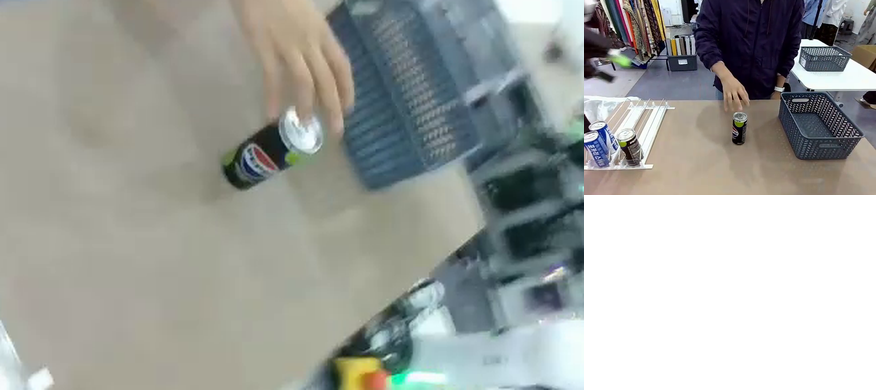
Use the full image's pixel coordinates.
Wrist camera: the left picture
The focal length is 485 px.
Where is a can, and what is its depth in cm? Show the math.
Location: (273, 156)
Endpoints: (258, 130), (286, 169)
Size in pixels = sqrt((286 - 258)^2 + (169 - 130)^2) = 48 px
True size ≈ 5.5 cm
Distance = focal length * true size / size in pixels = 485 * 5.5 / 48 = 55.6 cm
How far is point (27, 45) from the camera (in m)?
0.480
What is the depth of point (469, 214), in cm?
97.0
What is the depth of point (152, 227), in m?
0.547
